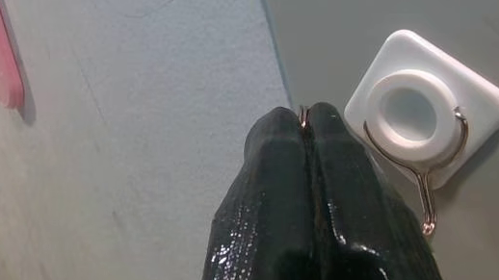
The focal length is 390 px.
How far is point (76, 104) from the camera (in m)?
0.317
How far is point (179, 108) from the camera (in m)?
0.215
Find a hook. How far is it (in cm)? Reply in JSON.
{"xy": [418, 153], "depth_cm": 11.7}
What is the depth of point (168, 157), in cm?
23.5
